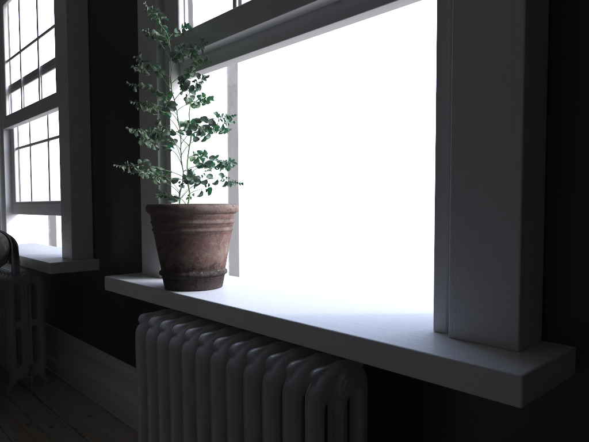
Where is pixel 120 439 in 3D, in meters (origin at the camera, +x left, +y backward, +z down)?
(0.93, -2.73, 1.11)

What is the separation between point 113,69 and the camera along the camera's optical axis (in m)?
2.97

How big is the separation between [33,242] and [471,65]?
444 cm

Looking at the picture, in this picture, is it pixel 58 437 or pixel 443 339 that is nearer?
pixel 443 339

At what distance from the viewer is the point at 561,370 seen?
3.76 ft

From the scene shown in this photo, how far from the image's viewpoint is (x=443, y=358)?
1.13 metres

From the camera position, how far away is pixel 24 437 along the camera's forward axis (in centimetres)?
275

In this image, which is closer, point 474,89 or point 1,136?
point 474,89

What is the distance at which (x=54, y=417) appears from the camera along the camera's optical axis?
301 cm

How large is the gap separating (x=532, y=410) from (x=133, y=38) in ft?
8.48

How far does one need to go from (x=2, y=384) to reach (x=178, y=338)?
2478 mm

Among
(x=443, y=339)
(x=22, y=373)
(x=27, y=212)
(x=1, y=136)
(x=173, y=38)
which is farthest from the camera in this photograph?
(x=1, y=136)

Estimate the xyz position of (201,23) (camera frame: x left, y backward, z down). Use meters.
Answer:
(0.38, -2.11, -0.86)

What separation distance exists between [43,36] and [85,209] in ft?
4.45

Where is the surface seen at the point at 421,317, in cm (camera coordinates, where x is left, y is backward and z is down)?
(-38, -152, 26)

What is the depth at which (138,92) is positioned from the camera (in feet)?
9.05

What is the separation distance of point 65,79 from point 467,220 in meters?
2.81

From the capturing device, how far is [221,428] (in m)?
1.65

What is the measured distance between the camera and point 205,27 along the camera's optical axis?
6.83 feet

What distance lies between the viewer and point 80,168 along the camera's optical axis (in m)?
3.20

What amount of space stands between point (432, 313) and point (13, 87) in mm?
3999

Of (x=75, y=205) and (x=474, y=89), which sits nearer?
(x=474, y=89)

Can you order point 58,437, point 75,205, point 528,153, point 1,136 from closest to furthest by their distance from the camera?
1. point 528,153
2. point 58,437
3. point 75,205
4. point 1,136
